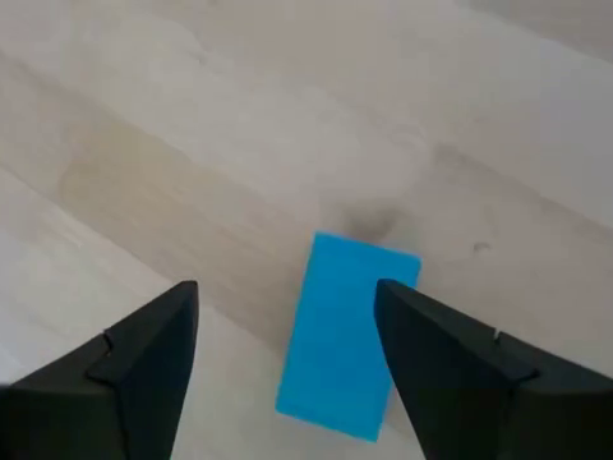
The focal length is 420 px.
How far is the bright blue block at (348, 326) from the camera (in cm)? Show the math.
Physical span ≈ 6.0 cm
Edges: (323, 427), (369, 242)
Span in the image = √((369 - 323)² + (427 - 242)²) = 191 px
Distance from the camera = focal length × physical span / span in the image = 420 × 6.0 / 191 = 13.2 cm
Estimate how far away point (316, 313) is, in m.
0.13
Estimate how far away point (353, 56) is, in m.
0.15
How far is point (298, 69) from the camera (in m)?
0.16
